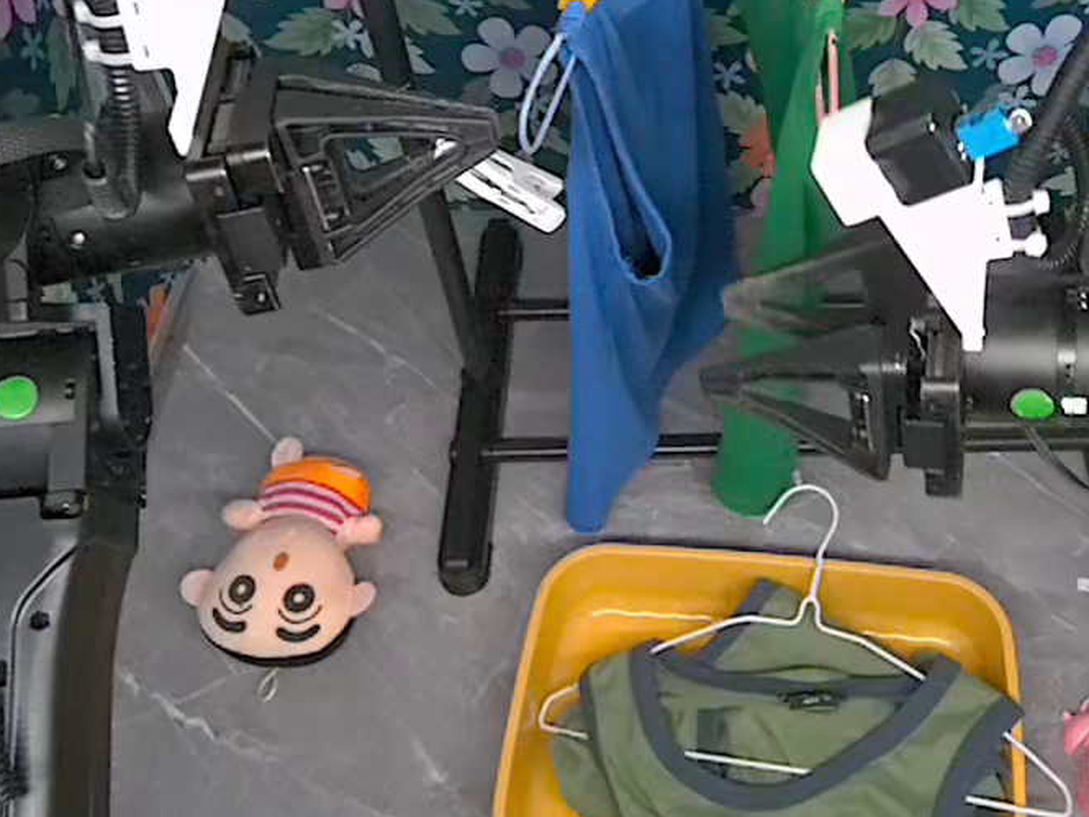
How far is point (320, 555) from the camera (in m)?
0.91
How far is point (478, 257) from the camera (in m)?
1.17
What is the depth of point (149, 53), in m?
0.42
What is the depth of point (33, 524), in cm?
40.9
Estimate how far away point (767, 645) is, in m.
0.88
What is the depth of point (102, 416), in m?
0.43
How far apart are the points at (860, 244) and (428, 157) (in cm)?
17.1
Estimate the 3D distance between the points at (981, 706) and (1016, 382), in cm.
46.7
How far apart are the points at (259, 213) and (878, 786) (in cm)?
56.2
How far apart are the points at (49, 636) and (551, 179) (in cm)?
24.3
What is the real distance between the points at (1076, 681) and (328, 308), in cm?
74.6
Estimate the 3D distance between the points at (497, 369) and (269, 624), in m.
0.30
